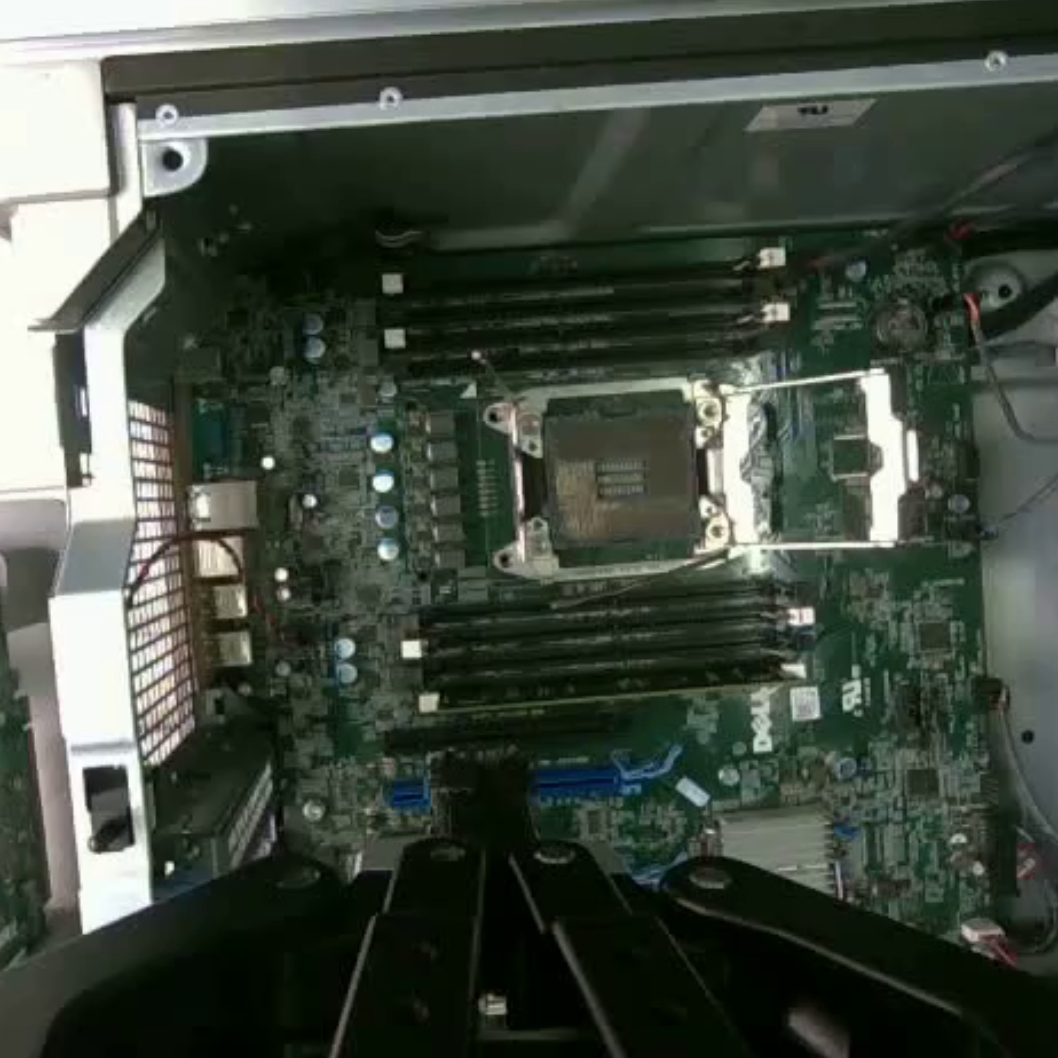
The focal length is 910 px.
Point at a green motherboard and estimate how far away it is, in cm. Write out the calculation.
Location: (743, 685)
Endpoints: (252, 610), (979, 579)
Span in the image = √((979 − 252)² + (610 − 579)²) = 728 px
Physical span ≈ 28.6 cm
Distance from the camera = focal length × physical span / span in the image = 910 × 28.6 / 728 = 35.8 cm
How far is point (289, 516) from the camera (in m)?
0.348
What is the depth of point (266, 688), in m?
0.350
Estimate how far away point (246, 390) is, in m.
0.348
